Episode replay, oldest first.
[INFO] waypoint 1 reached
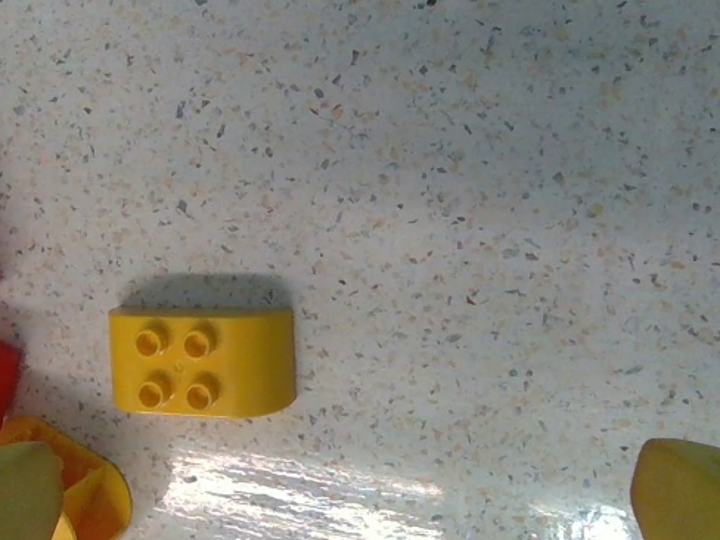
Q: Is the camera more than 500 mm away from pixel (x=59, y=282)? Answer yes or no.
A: no
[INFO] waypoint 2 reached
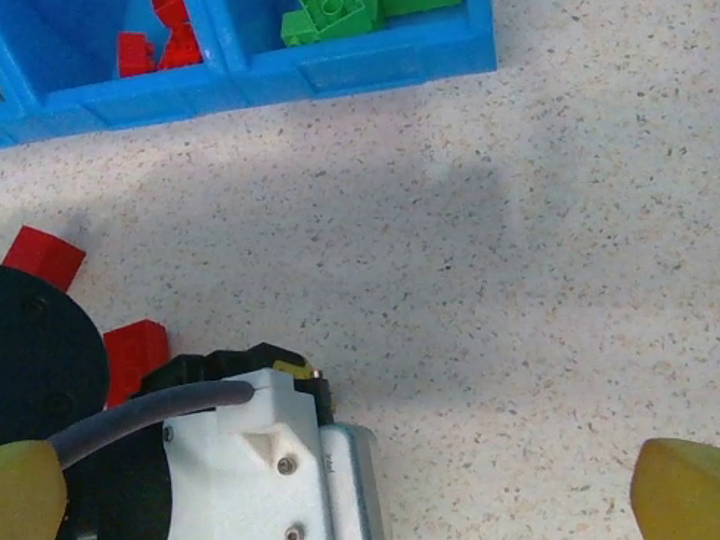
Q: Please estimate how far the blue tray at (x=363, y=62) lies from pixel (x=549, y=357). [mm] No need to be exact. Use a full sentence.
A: The real-world distance between the blue tray at (x=363, y=62) and pixel (x=549, y=357) is approximately 186 mm.
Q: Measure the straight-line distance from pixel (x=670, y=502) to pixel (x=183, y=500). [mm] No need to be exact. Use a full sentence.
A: From pixel (x=670, y=502) to pixel (x=183, y=500) it is 159 mm.
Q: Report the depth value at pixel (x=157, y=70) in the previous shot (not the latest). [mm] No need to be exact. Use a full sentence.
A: From the lens, pixel (x=157, y=70) in the previous shot (not the latest) is about 189 mm away.
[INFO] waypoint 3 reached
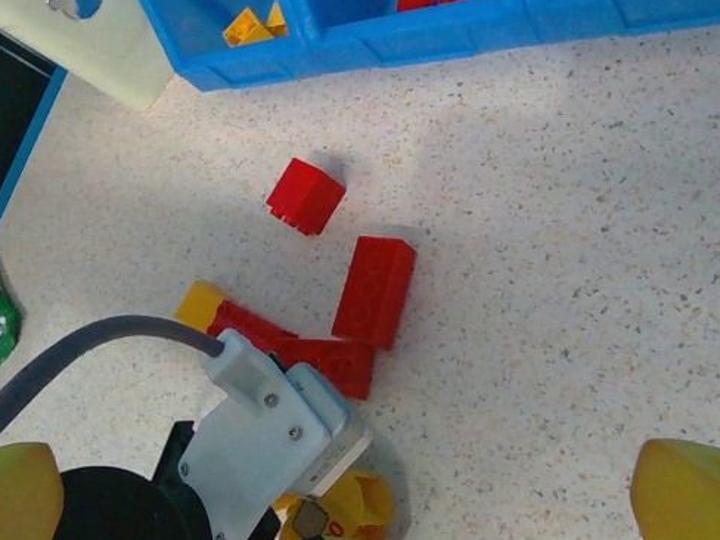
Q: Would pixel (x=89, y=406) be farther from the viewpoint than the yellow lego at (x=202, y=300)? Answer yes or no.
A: yes
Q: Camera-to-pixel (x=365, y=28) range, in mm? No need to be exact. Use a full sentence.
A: From the lens, pixel (x=365, y=28) is about 366 mm away.
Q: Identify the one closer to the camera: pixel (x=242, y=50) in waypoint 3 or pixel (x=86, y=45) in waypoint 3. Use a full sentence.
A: Of pixel (x=242, y=50) in waypoint 3 and pixel (x=86, y=45) in waypoint 3, the one in front from the camera's view is pixel (x=242, y=50) in waypoint 3.
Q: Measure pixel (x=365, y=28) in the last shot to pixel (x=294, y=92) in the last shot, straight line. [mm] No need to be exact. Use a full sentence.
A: A straight line from pixel (x=365, y=28) in the last shot to pixel (x=294, y=92) in the last shot would be 124 mm long.
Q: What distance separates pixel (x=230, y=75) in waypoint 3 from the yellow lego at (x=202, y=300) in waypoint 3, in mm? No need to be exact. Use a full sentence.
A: A straight line from pixel (x=230, y=75) in waypoint 3 to the yellow lego at (x=202, y=300) in waypoint 3 would be 189 mm long.
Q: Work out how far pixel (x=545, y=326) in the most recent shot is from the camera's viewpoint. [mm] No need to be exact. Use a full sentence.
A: The distance between the camera and pixel (x=545, y=326) in the most recent shot comes out to 303 mm.
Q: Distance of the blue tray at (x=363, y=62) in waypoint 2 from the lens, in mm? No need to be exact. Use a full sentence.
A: The distance from the camera to the blue tray at (x=363, y=62) in waypoint 2 is 320 mm.
